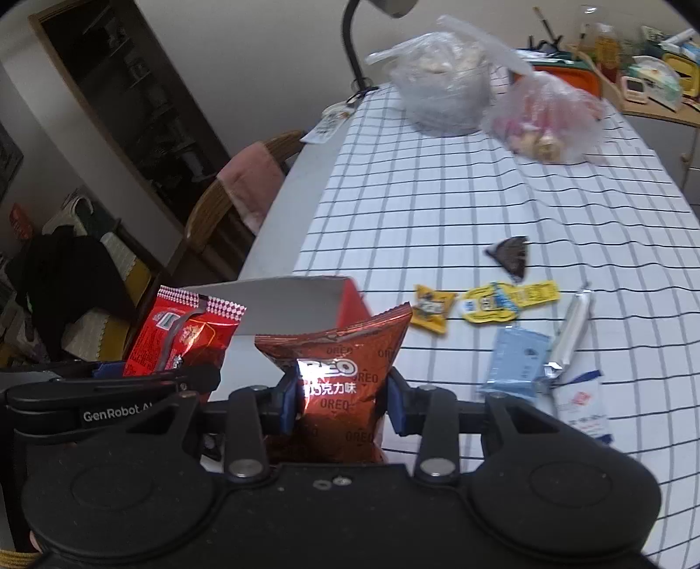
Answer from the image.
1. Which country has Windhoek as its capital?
Windhoek is the capital of Namibia.
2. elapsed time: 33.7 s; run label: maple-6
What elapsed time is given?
The elapsed time is 33.7 seconds.
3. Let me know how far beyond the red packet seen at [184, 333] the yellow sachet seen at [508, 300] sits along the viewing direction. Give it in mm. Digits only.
152
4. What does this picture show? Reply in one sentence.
A black gripper holds a shiny reddish-brown Oreo packet over a table with several small packets on it.
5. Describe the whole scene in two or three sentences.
A table with a white gridded cloth stands in an indoor room, with small packets in several colours on it and two filled plastic bags at the far end. In the foreground, a black gripper holds a reddish-brown packet near an open box. A wooden chair with a pink cloth on it is to the left of the table.
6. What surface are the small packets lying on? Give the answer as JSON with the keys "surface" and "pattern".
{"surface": "table covered with a cloth", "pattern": "white with dark grid lines"}
